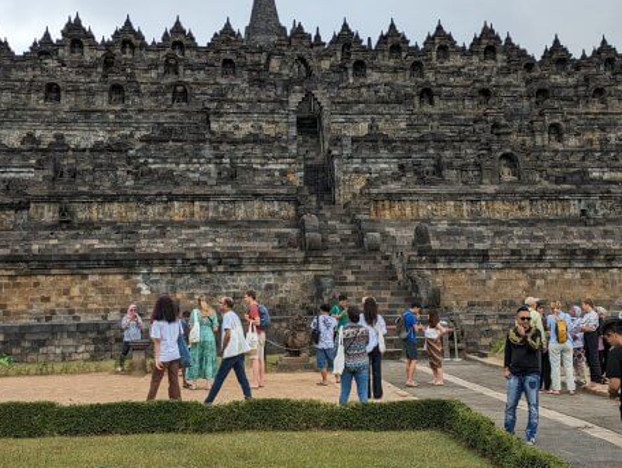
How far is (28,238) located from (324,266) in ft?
31.7

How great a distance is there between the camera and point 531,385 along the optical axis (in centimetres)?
968

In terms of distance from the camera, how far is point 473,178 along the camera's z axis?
100ft

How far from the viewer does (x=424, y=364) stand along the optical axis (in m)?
18.8

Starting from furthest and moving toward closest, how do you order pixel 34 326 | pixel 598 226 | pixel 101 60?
1. pixel 101 60
2. pixel 598 226
3. pixel 34 326

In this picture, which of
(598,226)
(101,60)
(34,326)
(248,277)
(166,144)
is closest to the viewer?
(34,326)

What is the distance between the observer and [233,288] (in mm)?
22495

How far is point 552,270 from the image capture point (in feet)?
78.3

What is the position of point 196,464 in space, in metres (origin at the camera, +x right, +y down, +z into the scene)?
(-1.31, 2.63, 8.59)

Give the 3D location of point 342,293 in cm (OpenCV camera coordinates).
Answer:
(91, 172, 2180)

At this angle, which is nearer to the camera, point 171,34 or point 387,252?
point 387,252

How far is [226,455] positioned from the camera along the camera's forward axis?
9007 millimetres

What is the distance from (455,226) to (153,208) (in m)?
10.9

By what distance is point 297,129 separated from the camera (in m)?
42.0

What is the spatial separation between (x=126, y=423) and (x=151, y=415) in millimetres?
350

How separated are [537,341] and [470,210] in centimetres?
1897

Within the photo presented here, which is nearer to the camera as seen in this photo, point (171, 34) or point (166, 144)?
point (166, 144)

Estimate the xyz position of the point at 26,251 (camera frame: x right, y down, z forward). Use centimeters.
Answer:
(-870, 51, 2263)

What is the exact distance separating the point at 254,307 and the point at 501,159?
20.5 m

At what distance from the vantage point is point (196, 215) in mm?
26933

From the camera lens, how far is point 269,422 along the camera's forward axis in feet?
35.0

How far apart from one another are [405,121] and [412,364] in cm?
2730

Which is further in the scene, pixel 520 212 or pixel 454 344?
pixel 520 212
